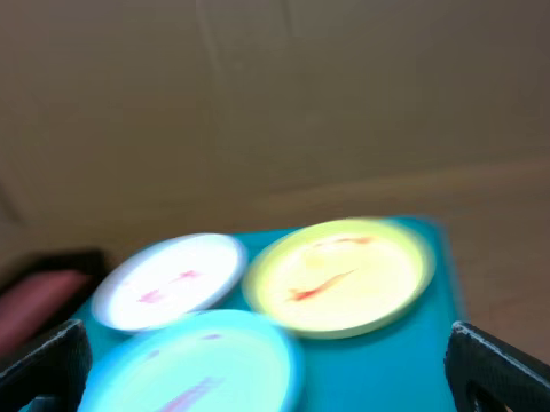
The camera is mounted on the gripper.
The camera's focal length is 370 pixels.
gripper lateral delta to the blue plate at pixel (214, 364): 47 mm left.
the blue plate at pixel (214, 364) forward separation from the fingertips along the tool axis: 171 mm.
the blue plate at pixel (214, 364) offset above or below gripper aim (wrist camera): 198 mm down.
